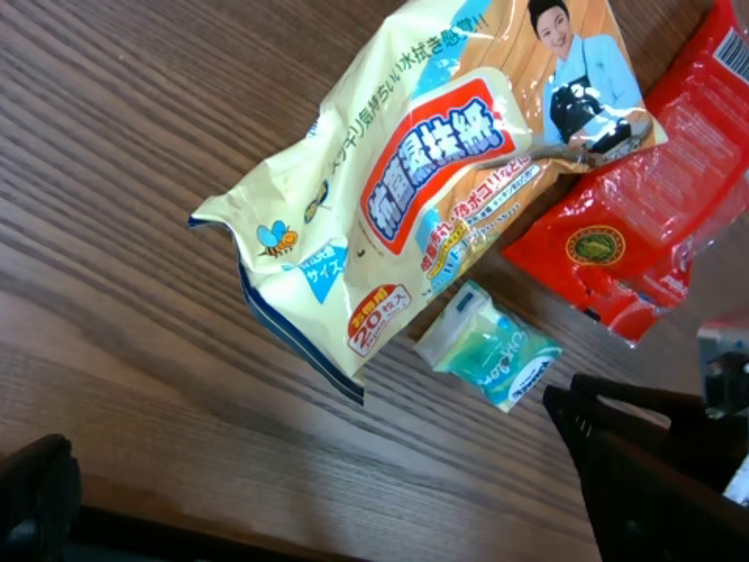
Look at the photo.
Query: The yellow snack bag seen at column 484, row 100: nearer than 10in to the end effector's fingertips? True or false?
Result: True
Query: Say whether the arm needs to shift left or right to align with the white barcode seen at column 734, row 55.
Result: right
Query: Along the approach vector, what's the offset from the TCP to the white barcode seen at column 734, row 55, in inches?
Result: 7.9
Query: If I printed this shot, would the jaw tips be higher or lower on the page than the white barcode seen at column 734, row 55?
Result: Lower
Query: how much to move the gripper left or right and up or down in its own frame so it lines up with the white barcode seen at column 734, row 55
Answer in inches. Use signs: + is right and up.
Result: 7.8, 2.5
